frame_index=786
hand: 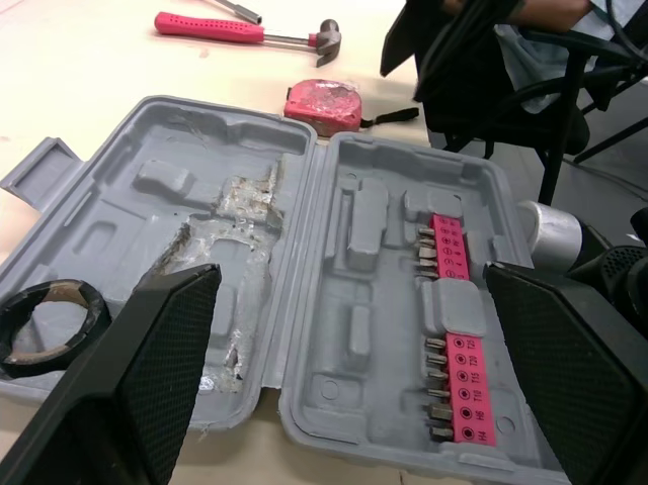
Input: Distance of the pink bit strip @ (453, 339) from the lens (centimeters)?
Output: 17.9 centimetres
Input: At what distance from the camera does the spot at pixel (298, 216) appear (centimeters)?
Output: 21.7 centimetres
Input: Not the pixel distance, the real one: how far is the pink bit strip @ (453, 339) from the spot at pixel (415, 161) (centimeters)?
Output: 12.9 centimetres
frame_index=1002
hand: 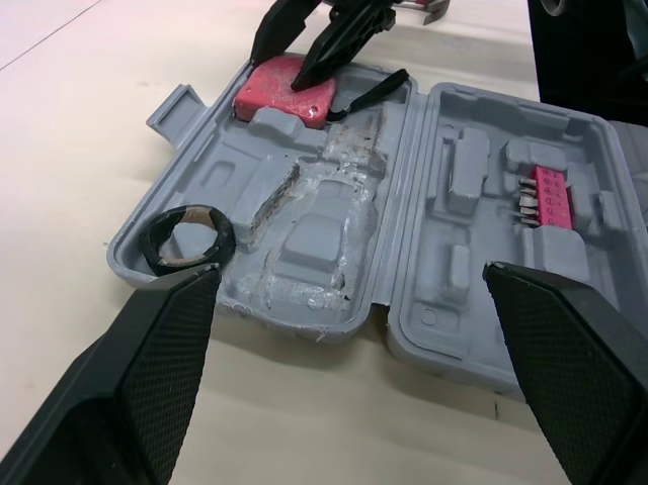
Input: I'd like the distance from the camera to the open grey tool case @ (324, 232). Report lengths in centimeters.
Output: 20.5 centimetres
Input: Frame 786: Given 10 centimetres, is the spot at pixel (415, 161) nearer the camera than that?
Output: no
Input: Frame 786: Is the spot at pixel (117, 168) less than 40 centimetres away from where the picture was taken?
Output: yes
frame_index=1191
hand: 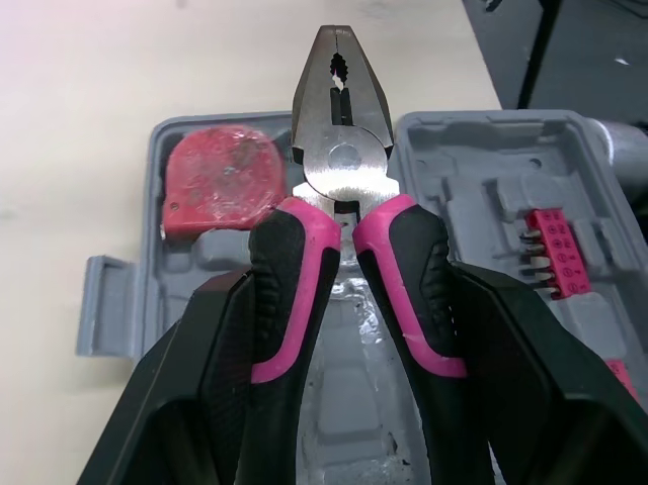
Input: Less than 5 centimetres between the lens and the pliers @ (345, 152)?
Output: no
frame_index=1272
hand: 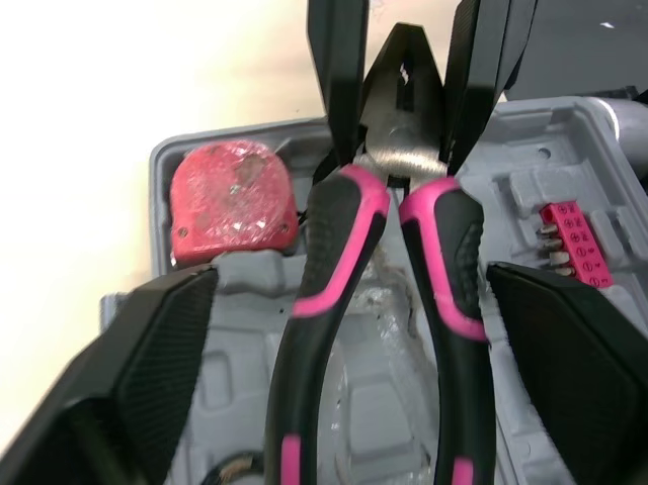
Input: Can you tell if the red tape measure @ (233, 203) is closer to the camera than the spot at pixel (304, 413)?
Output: no
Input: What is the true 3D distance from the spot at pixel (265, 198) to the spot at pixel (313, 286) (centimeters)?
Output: 10.3 centimetres
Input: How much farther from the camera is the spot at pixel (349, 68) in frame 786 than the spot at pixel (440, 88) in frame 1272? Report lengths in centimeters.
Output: 25.7 centimetres
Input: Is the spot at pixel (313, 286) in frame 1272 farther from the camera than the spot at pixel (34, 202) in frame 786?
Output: no
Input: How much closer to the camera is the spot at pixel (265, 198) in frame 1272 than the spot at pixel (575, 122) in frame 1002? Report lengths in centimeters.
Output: 5.9 centimetres
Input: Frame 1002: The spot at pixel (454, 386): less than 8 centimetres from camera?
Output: no
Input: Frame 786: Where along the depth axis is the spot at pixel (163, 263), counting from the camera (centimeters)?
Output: 19.5 centimetres
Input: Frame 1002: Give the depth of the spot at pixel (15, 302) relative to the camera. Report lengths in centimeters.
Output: 18.8 centimetres
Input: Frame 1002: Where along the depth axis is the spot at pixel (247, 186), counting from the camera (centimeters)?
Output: 21.4 centimetres
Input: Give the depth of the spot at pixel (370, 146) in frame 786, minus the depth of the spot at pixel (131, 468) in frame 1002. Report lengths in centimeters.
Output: 19.9 centimetres
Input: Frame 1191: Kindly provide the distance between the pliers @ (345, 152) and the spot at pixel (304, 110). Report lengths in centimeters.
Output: 1.8 centimetres
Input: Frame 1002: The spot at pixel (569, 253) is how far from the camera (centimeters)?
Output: 18.5 centimetres
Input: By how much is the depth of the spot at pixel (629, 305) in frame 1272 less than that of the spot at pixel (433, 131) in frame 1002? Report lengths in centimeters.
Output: 6.1 centimetres
